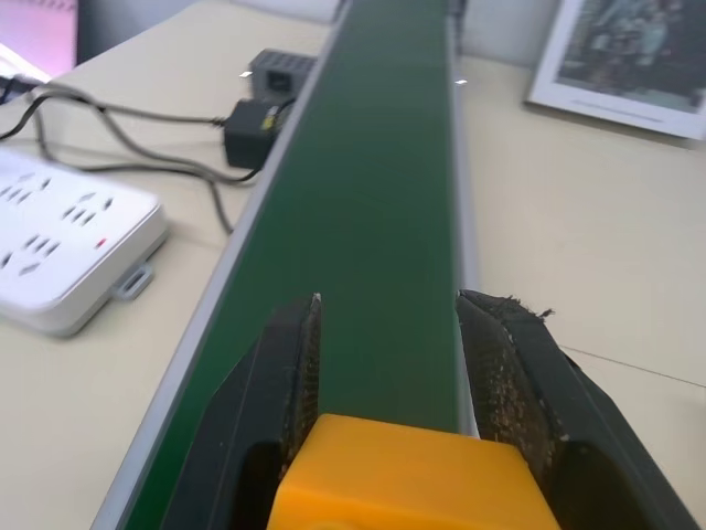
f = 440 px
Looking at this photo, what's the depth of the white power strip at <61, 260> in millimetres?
224 mm
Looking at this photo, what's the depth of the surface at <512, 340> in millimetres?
73 mm
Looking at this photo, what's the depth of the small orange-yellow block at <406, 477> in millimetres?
59 mm
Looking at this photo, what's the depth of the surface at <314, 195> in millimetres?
215 mm
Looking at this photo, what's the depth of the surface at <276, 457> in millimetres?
58 mm
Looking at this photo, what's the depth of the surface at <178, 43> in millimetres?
497 mm
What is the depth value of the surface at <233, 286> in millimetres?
176 mm
